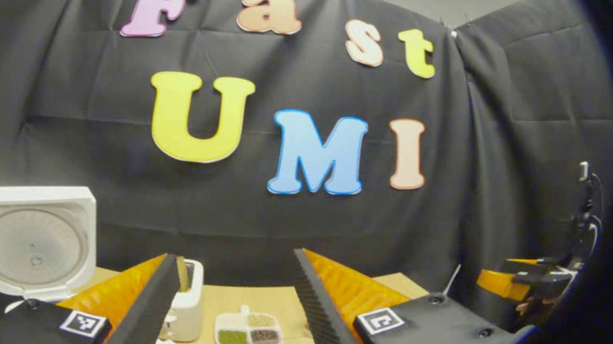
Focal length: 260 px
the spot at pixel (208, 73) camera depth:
77.8 cm
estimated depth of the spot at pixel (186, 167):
78.2 cm
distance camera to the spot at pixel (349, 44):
92.0 cm
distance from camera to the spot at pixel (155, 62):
70.6 cm
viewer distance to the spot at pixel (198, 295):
49.6 cm
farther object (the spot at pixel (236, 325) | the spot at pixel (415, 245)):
The spot at pixel (415, 245)
